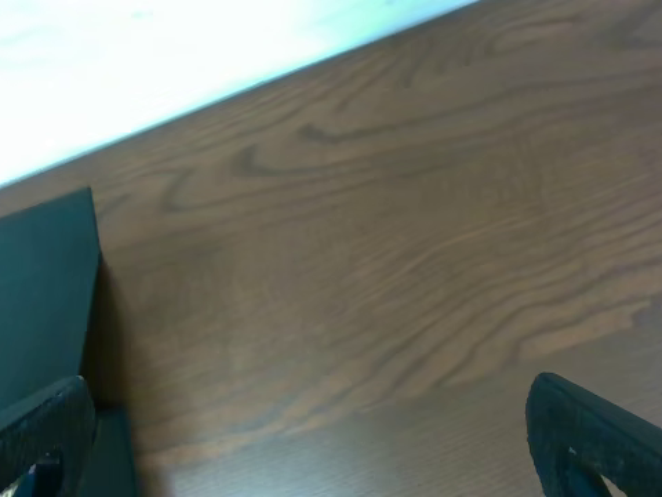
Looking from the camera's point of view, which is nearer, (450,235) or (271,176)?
(450,235)

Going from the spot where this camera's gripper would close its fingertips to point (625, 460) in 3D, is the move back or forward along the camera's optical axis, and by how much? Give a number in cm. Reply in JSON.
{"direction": "back", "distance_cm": 2.7}

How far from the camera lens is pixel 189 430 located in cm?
41.9

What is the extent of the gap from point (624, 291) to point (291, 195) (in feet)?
1.028

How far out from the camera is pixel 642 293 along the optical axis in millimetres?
401

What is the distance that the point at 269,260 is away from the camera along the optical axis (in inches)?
17.47

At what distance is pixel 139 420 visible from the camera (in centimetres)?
42.5

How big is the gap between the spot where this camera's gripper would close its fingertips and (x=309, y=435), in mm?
341

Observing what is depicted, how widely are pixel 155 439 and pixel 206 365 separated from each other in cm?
8.6

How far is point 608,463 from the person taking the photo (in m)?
0.071

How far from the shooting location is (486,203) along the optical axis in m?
0.432

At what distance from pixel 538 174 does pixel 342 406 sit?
0.283 m

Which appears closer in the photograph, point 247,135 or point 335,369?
point 335,369

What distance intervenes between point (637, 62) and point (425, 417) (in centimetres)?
39.1

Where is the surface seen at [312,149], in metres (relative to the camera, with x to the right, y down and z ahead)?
(-0.020, -0.102, 0.463)

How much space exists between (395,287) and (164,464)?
0.903ft

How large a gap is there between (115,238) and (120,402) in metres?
0.170

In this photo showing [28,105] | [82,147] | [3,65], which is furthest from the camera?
[82,147]

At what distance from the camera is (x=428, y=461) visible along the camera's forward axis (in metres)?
0.392

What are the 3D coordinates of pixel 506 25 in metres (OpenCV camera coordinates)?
(0.179, -0.228, 0.466)

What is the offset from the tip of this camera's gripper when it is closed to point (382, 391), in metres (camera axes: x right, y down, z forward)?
(0.052, 0.094, 0.313)

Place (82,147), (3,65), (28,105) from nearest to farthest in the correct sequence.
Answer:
(3,65) → (28,105) → (82,147)

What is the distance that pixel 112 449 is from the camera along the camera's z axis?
392mm

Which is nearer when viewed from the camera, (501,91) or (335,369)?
(335,369)

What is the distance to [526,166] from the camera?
435 millimetres

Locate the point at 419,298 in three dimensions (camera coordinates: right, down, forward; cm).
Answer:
(8.2, 4.7, 42.1)

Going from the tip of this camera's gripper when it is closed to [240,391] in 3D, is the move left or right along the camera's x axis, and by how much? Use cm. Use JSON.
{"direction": "left", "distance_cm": 8.0}
